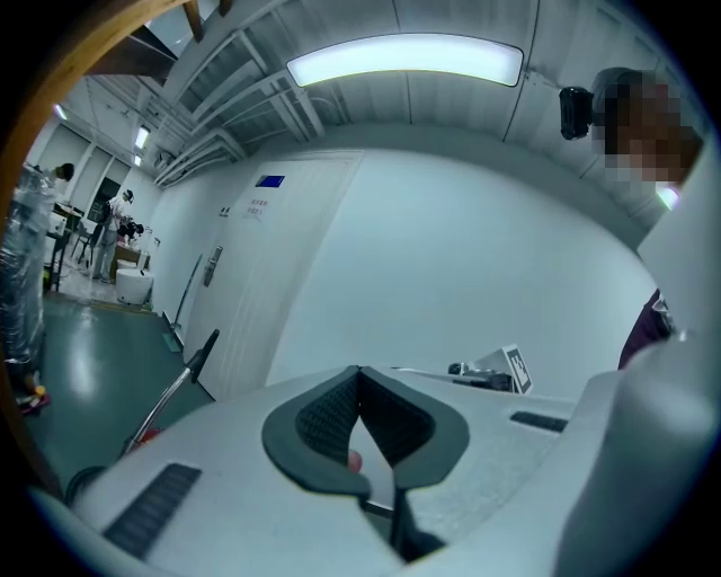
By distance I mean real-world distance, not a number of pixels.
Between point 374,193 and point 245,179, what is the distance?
1472 millimetres

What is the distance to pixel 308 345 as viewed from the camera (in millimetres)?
854

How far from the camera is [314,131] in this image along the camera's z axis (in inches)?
46.72

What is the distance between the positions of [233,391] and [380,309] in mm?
1147

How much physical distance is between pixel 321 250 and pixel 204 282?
1097 millimetres

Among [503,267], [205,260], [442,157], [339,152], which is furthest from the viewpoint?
[205,260]

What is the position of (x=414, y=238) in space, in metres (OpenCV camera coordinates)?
(0.278, -0.257, 0.846)

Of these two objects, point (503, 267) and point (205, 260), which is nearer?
point (503, 267)

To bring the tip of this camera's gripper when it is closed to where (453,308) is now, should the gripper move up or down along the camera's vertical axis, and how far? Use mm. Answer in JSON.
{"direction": "down", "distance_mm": 44}

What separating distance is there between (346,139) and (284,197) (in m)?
0.704

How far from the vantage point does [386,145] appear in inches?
40.07

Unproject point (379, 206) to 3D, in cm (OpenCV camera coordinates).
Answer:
(10.7, -46.8, 92.6)

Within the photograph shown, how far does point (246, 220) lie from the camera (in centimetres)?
114.5

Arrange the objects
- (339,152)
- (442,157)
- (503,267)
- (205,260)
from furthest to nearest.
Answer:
(205,260)
(339,152)
(442,157)
(503,267)

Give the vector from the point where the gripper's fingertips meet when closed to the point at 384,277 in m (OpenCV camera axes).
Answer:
(0.112, -0.102, 0.729)

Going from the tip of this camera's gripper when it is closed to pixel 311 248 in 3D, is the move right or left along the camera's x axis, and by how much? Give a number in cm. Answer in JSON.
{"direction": "left", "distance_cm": 29.8}

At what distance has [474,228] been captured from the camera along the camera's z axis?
0.786 m

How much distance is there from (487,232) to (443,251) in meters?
0.287

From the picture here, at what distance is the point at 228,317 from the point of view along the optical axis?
1.010m

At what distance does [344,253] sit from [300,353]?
596 mm

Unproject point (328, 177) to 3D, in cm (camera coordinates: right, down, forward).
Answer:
(-22.5, -77.4, 106.2)

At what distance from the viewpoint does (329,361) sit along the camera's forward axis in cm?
81.3

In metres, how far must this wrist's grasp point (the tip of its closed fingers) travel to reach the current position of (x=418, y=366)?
0.729

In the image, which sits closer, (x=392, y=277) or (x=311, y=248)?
(x=392, y=277)

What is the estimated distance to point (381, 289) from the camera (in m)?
0.832

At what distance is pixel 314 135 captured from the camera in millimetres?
1236
